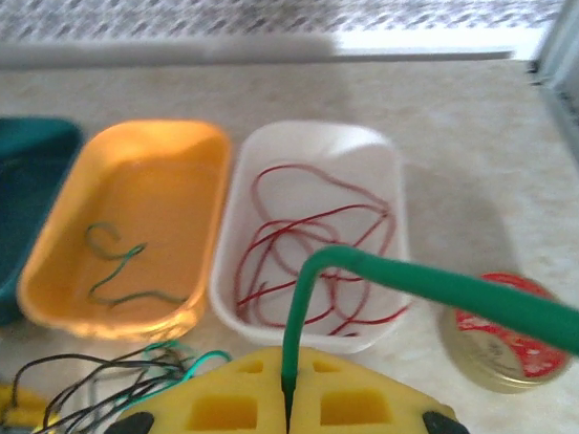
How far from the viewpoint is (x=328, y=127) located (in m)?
0.452

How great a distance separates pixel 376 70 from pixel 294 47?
13.2 centimetres

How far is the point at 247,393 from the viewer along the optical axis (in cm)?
7.1

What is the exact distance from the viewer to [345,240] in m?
0.434

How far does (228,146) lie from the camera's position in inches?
17.19

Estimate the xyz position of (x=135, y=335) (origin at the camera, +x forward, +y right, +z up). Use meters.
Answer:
(0.348, -0.131, -0.101)

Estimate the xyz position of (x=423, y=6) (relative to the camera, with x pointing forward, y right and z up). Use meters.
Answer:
(0.585, 0.190, 0.300)

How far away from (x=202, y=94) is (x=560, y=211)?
0.475m

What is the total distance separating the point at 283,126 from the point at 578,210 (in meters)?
0.337

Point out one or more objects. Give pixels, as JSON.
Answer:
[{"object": "smooth green wire", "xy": [469, 298]}]

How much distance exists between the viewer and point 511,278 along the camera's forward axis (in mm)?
366

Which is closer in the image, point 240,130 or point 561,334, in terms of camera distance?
point 561,334

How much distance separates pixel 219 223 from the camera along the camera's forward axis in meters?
0.380

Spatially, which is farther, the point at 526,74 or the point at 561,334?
the point at 526,74

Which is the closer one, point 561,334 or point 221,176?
point 561,334

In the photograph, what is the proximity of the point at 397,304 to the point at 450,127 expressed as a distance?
305mm

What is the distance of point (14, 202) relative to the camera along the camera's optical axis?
18.77 inches

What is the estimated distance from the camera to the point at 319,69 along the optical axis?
61.8 centimetres
